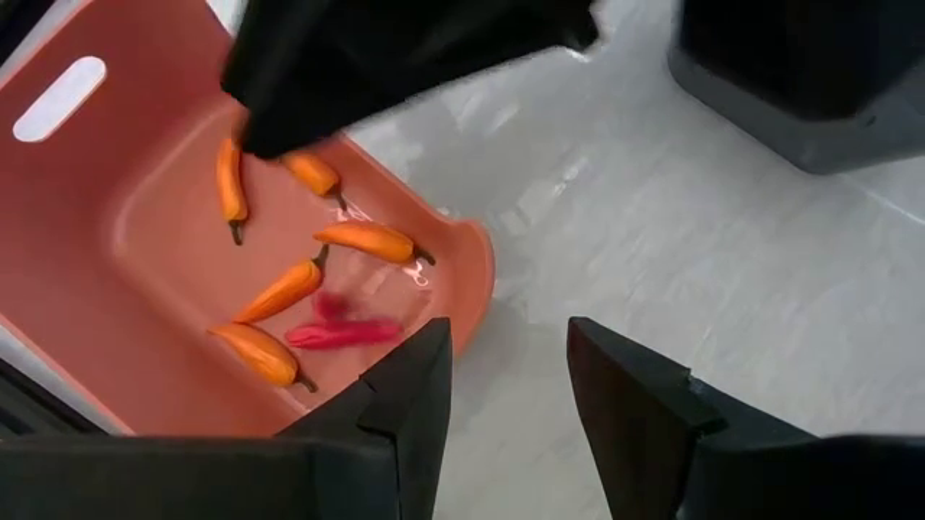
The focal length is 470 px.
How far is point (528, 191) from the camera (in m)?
0.263
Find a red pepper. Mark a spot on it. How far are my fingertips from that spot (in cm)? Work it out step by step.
Where the fingertips would meet: at (509, 347), depth ≈ 11.0 cm
Red pepper: at (333, 334), depth ≈ 24.6 cm
Ahead = object depth - fingertip depth = 24.6 - 11.0 = 13.6 cm
Right of the fingertips ≈ -8.0 cm
Down from the fingertips ≈ 1.7 cm
Straight-line distance = √(ahead² + right² + down²) = √(13.6² + (-8.0)² + 1.7²) = 15.9 cm
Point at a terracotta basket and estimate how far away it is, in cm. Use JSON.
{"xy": [126, 273], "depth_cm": 24.9}
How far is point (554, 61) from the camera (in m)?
0.271
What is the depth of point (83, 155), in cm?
22.5
